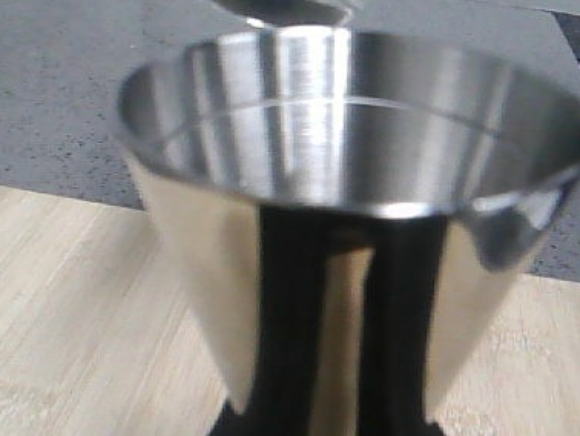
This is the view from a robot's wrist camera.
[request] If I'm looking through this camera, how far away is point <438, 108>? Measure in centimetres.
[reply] 9.6 centimetres.
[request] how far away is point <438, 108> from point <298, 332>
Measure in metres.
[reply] 0.041 metres.
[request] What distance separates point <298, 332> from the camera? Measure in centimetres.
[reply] 6.9 centimetres.
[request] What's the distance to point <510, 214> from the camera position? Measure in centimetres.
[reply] 6.2 centimetres.
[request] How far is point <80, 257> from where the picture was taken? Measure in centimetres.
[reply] 26.6 centimetres.
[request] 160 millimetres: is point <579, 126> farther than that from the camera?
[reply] No.
